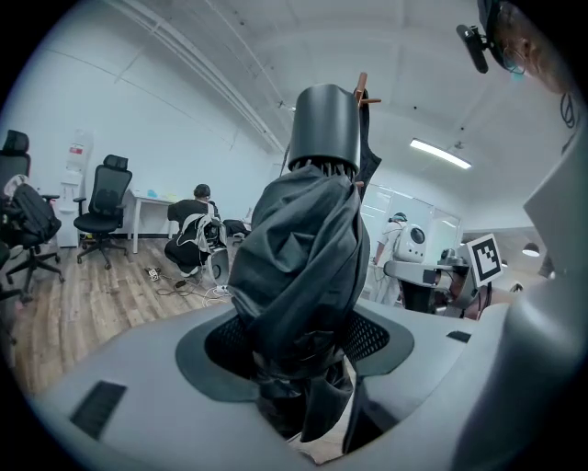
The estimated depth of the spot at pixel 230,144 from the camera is 2.59m.
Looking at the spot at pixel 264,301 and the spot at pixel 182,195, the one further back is the spot at pixel 182,195.
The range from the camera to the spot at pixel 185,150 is 1.79m.
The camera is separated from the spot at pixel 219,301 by 1.22m.
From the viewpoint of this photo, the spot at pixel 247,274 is 0.08m away.
